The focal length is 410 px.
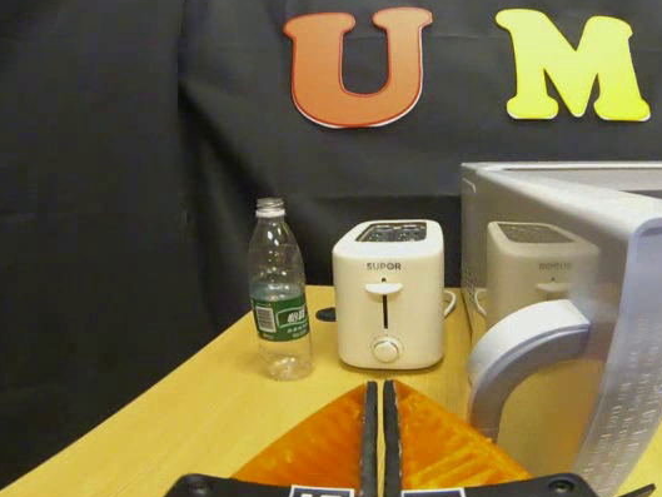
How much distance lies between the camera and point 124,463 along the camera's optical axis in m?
0.25

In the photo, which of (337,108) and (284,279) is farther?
(337,108)

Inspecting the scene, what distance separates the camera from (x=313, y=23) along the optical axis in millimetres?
683

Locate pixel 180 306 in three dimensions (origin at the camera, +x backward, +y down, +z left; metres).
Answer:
(-0.792, 0.140, 0.316)

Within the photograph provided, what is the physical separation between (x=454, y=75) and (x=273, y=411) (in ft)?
2.25

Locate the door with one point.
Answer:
(648, 316)

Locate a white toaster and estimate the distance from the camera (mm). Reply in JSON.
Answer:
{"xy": [386, 293], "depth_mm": 367}

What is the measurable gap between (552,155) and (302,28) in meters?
0.57

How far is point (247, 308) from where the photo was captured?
84.5 centimetres

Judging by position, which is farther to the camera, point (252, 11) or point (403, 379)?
point (252, 11)

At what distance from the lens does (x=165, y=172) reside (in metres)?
0.73

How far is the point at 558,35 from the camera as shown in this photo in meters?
0.60

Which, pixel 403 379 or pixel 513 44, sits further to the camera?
pixel 513 44

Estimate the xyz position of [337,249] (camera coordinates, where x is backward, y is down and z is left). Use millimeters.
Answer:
(-397, 2, -6)

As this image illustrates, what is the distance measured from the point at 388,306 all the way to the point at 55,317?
0.57m

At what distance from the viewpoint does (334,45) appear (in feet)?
2.25

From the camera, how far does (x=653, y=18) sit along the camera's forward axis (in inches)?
20.41

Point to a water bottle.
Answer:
[279, 291]

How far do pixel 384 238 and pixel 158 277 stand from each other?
519 millimetres

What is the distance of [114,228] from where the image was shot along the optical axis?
0.66m
